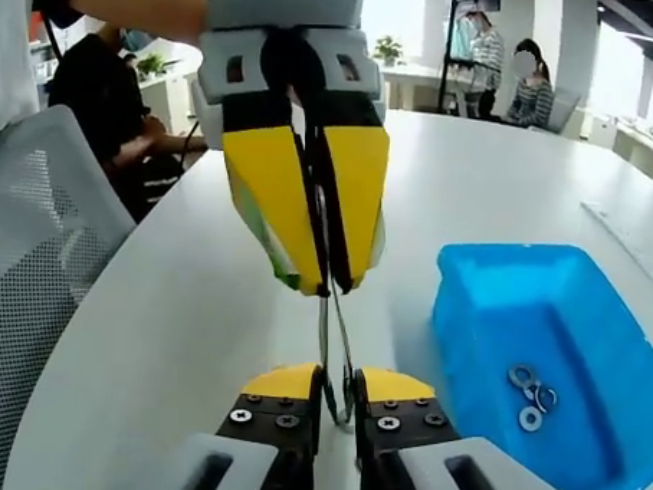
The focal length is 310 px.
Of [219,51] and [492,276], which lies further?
[492,276]

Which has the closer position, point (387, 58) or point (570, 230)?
point (570, 230)

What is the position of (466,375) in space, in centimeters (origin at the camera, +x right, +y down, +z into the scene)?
(6.6, 6.4, 12.6)

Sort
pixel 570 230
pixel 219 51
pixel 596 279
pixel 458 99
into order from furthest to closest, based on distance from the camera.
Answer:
pixel 458 99 > pixel 570 230 > pixel 596 279 > pixel 219 51

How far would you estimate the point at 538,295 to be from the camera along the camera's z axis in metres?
0.180

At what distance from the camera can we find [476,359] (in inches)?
4.61

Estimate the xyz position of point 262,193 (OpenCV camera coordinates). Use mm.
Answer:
(-16, -13, 74)

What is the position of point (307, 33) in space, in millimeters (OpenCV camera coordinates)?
(-11, -100, 119)

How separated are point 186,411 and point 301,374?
0.280ft

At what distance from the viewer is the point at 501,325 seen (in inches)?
6.91

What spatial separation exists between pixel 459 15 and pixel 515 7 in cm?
298.9

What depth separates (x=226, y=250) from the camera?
24.4 centimetres

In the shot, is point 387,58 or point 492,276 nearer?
point 492,276

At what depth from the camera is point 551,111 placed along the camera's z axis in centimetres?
153.1

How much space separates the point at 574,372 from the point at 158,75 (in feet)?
13.651

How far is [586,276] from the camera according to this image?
6.00 inches

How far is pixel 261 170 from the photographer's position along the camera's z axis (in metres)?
0.077

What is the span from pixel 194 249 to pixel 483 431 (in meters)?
0.243

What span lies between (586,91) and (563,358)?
15.343 ft

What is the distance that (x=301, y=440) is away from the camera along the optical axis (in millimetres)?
64

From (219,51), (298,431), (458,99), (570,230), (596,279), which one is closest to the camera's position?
(298,431)

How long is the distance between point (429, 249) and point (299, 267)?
202 mm

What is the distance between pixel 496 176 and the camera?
384 millimetres
